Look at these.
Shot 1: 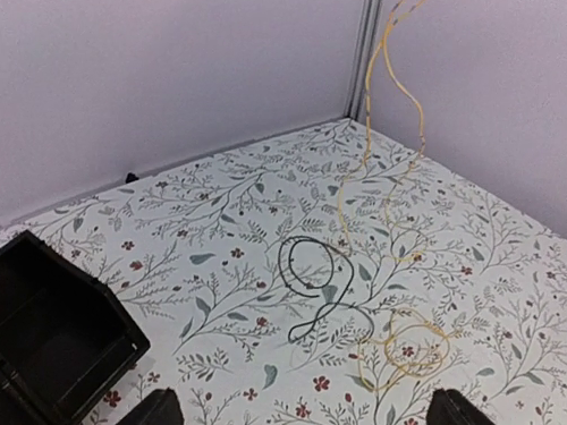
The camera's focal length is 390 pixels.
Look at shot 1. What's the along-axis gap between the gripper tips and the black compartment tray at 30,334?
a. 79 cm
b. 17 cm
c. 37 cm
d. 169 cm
b
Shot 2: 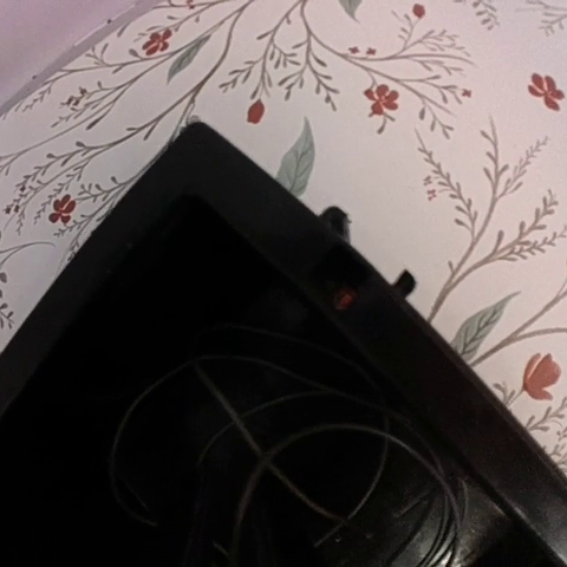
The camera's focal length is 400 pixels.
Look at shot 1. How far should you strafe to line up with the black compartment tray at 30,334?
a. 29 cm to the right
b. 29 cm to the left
b
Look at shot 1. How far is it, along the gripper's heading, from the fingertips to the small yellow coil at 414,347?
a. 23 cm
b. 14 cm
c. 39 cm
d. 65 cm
a
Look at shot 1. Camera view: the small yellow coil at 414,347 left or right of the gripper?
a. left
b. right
b
